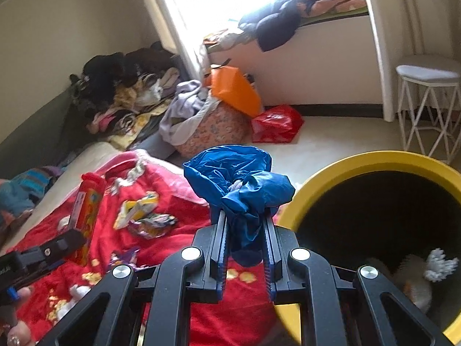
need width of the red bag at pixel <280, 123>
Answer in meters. Around 0.360 m.
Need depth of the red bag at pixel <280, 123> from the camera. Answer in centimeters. Around 144.0 cm.
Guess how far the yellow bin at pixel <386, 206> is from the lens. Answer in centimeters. Around 27.5 cm.
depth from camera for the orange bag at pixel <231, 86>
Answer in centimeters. Around 145.8 cm.
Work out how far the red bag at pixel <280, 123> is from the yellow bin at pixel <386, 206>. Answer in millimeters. Around 1198 mm.
